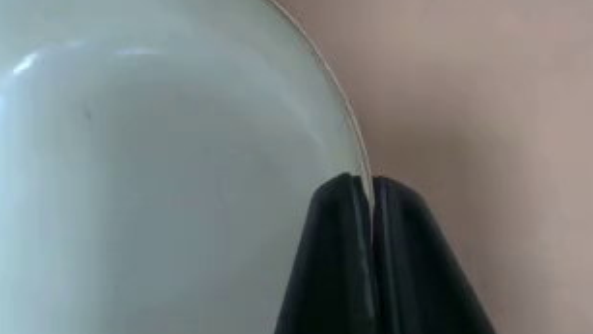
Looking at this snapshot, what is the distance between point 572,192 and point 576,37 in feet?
0.15

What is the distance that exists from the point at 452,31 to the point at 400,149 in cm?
3.8

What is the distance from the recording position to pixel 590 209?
0.508 ft

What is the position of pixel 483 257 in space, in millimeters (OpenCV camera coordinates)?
(48, 23, 156)

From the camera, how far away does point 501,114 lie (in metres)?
0.17

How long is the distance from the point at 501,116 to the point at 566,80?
0.067 ft

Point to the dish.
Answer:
[72, 236]

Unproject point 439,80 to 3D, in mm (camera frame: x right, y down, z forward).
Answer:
(40, -24, 175)

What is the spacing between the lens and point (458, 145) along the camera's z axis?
0.17m

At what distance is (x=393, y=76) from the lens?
0.585ft

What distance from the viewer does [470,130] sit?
0.17 metres

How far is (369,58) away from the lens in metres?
0.18

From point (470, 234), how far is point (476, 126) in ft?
0.10

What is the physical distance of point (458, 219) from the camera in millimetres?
161

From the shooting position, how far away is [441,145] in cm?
16.9
